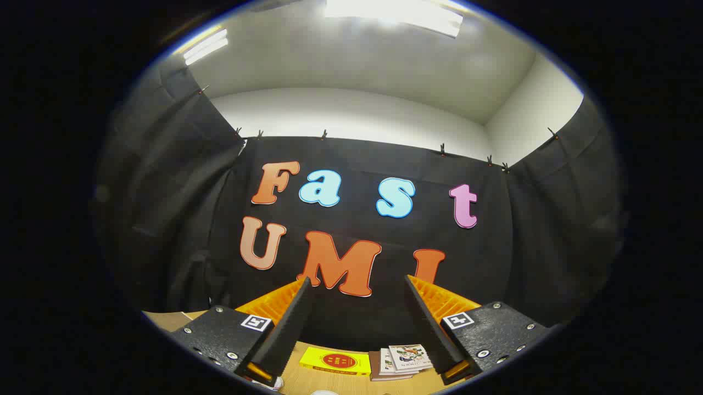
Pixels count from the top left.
Is it the spot at pixel [503, 215] or the spot at pixel [388, 136] that's farther from the camera? The spot at pixel [388, 136].
Give me the range from the camera to the spot at pixel [361, 177]. Give it in centimeters. A rough figure will do. Roughly 94 centimeters from the viewpoint.
So how far away from us is the spot at pixel [303, 122] in this picture? Give it in centimeters. A rough figure will do. The spot at pixel [303, 122] sits about 181 centimeters away.
Can you tell how far the spot at pixel [458, 212] is from the camera? Give it in centimeters. A rough figure will do. It's roughly 81 centimeters from the lens.
Looking at this photo, what's the depth of the spot at pixel [385, 108]? Give it in centimeters. A rough figure will do. Around 191 centimeters.
please estimate depth for the spot at pixel [439, 269]
Give it in centimeters. A rough figure will do. 71 centimeters.
If you stretched a string from the spot at pixel [388, 136] straight to the spot at pixel [458, 212], how long would it be? Give it in centimeters. A rough figure will do. The distance is about 131 centimeters.
